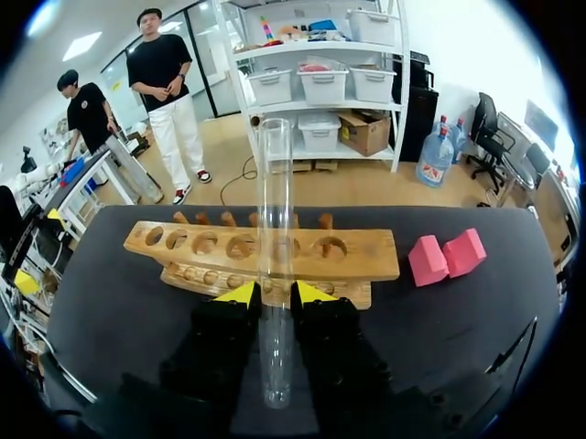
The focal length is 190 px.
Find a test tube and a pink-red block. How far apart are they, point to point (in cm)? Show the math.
Test tube: at (276, 242), depth: about 10.1 cm
Pink-red block: at (428, 262), depth: about 14.1 cm
Offset in the image plane: about 14.7 cm
Depth offset = 14.1 - 10.1 = 4.0 cm
Distance = sqrt(offset in the image plane^2 + depth offset^2) = sqrt(14.7^2 + 4.0^2) = 15.2 cm
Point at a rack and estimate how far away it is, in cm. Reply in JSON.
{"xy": [286, 55], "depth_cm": 121.5}
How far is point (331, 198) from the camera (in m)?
1.307
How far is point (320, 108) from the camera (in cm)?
141.9
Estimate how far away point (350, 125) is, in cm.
124.6
